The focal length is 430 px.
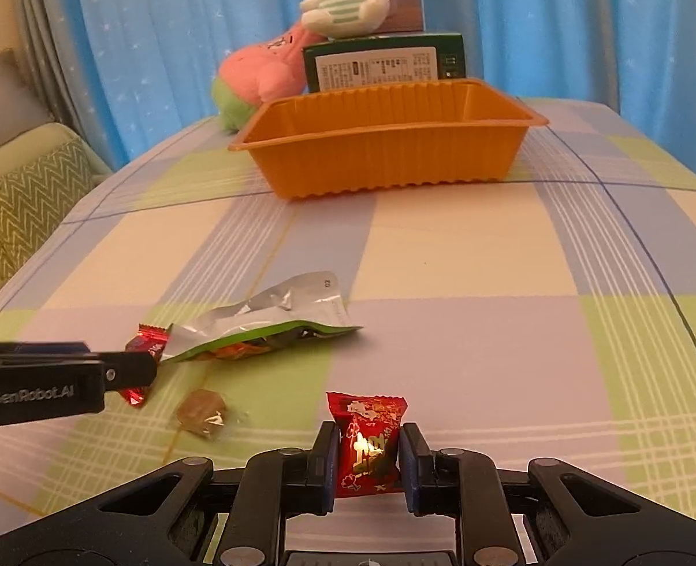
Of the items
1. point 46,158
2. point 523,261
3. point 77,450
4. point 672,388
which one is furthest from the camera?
point 46,158

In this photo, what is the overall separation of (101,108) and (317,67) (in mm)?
1148

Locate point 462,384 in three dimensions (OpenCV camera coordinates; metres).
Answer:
(0.058, 0.051, 0.209)

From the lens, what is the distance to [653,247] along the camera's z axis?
280 millimetres

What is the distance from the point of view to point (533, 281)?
26.7 centimetres

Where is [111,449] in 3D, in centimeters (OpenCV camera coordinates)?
(-13.3, 8.8, 20.2)

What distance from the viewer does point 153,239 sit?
0.398 meters

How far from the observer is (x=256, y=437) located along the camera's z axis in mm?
201

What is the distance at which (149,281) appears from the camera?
33.5cm

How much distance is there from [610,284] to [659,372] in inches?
3.16

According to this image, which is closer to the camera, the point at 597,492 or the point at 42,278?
the point at 597,492

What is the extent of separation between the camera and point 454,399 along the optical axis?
0.664 feet

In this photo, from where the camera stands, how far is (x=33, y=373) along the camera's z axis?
11.9 centimetres

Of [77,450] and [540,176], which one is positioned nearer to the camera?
[77,450]

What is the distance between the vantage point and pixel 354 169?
1.222ft

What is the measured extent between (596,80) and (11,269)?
1.534m

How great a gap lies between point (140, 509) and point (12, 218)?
1.291 meters

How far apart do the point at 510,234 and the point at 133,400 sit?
0.287 m

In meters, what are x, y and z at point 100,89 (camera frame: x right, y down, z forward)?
(-0.848, -0.686, 1.206)

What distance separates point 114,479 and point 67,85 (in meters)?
1.566

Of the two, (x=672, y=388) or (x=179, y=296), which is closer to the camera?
(x=672, y=388)

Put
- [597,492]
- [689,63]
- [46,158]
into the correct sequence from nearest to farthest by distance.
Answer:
[597,492]
[689,63]
[46,158]

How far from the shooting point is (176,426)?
0.692 feet
